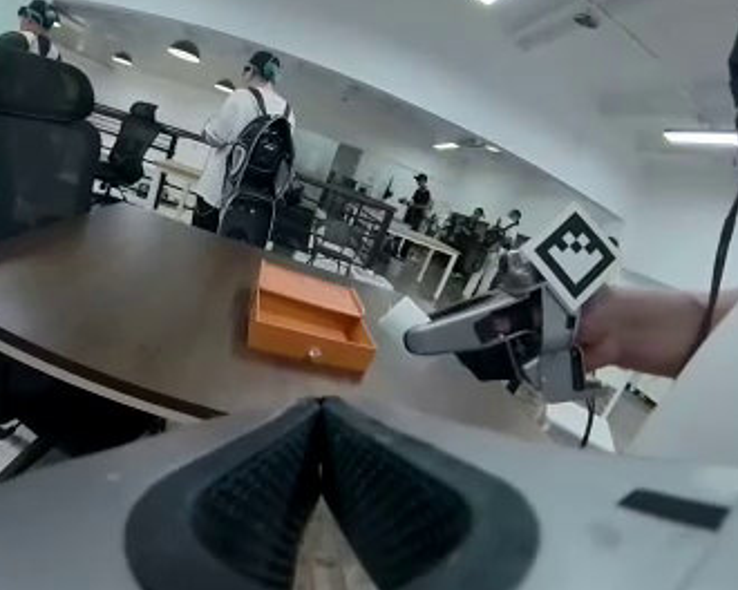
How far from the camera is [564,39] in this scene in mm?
3092

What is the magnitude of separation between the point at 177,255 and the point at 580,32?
467.9 centimetres

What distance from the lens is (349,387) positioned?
23.86 inches

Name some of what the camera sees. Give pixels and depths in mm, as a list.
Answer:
- box (309,318): 738 mm

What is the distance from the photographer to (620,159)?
13.668ft

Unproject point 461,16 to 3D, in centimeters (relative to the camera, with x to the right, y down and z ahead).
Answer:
(110.6, -285.8, 283.8)

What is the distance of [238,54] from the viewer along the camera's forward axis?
3414 mm

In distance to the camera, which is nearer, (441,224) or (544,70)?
(544,70)

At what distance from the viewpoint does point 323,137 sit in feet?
14.037

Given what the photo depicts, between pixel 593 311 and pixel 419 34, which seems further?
pixel 419 34

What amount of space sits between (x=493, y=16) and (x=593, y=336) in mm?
4157

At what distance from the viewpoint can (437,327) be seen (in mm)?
307

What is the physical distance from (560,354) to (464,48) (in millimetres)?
3964

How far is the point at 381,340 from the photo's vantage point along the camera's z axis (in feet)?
2.770

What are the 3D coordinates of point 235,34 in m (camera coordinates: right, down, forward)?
(-1.246, -2.560, 2.533)

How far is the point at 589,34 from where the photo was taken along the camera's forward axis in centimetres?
293.8

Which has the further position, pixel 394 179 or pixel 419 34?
pixel 394 179

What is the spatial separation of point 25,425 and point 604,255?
3.224 feet
